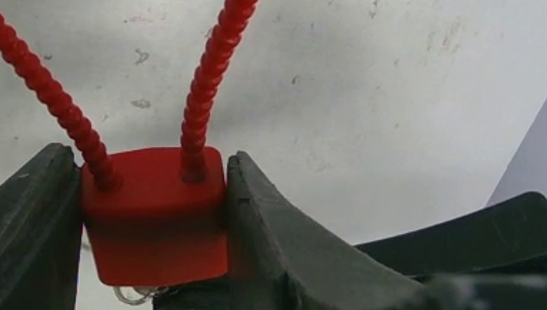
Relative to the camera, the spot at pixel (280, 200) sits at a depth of 4.3 inches.
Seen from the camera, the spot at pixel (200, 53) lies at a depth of 11.0 inches.
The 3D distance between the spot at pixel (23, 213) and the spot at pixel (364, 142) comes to 14.1 inches.
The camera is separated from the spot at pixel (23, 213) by 3.7 inches.
